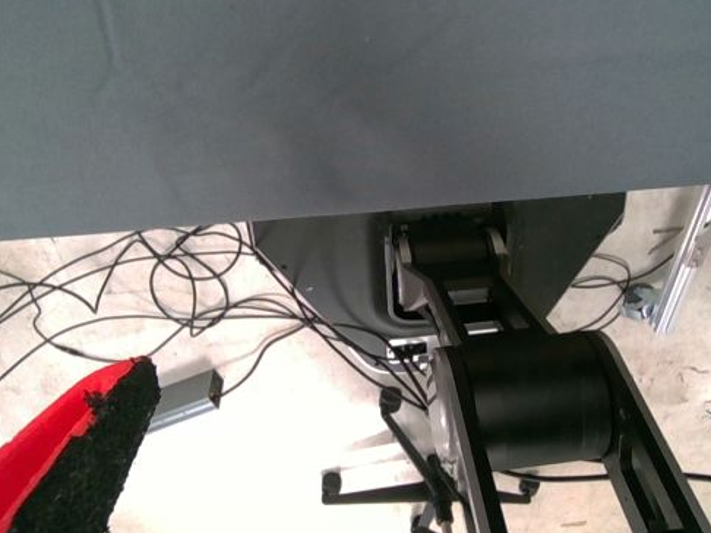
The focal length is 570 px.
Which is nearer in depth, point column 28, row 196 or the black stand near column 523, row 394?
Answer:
point column 28, row 196
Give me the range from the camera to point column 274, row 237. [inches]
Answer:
around 35.9 in
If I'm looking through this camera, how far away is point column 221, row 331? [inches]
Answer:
around 51.3 in
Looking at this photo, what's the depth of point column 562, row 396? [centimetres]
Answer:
around 49.6 cm
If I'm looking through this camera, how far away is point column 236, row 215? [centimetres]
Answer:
around 23.1 cm
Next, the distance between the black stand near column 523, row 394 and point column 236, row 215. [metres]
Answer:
around 0.359 m
